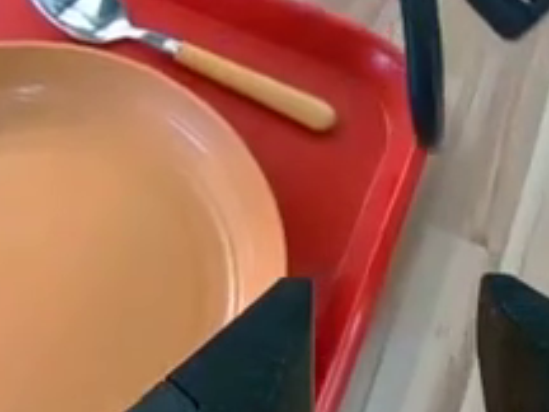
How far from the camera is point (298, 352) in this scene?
0.279ft

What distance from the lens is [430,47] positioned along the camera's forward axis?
260 mm

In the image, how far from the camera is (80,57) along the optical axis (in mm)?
439

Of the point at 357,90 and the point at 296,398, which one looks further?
the point at 357,90

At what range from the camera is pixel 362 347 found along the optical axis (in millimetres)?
413

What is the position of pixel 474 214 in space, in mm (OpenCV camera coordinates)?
(113, 5, 457)

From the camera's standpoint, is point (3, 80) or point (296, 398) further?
point (3, 80)

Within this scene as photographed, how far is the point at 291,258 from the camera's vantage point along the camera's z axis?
1.411ft

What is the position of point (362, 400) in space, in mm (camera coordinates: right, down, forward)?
(43, 93, 399)

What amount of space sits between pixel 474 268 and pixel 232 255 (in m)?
0.13

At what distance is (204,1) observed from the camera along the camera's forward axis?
499 mm

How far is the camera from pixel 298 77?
487mm

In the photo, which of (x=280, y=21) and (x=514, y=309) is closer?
(x=514, y=309)

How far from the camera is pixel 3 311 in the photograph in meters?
0.40

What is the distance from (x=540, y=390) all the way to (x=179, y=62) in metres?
0.41

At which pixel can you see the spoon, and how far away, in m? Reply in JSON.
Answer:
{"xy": [179, 52], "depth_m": 0.476}

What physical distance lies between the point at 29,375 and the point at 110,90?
0.15 metres

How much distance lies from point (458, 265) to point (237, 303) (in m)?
0.12
